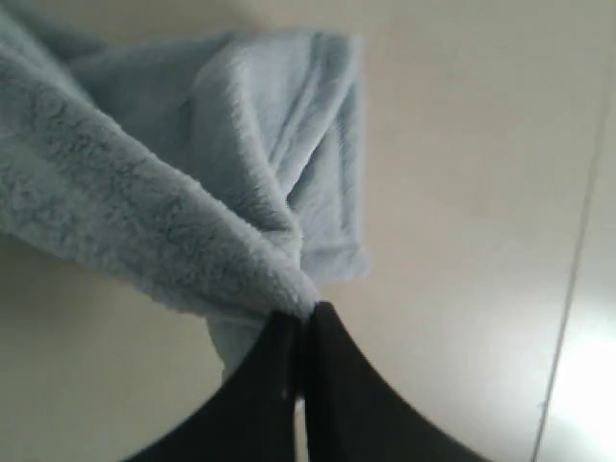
depth reading for point [391, 357]:
12 inches.
farther from lens, point [432, 200] or point [192, 352]:
Point [432, 200].
depth at point [260, 20]:
11 inches.
less depth (point [164, 148] vs point [439, 103]):
Point [164, 148].
measured depth of point [494, 166]:
14 inches.
point [439, 103] to point [260, 20] straight line:
6 inches.
